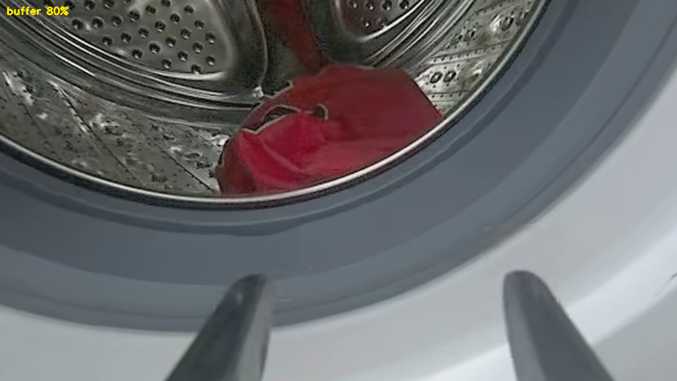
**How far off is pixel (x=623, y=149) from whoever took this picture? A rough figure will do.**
239mm

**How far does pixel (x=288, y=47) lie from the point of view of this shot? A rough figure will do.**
614mm

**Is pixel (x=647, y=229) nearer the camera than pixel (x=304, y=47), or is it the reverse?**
pixel (x=647, y=229)

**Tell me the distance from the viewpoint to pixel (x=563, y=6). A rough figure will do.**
249mm

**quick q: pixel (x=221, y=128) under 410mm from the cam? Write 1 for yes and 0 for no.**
0

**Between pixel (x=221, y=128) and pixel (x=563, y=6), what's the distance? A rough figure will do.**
411mm

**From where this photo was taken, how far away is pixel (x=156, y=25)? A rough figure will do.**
590mm

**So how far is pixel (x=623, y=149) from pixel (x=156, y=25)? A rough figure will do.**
475mm

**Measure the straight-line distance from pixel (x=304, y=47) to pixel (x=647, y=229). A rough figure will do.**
426mm

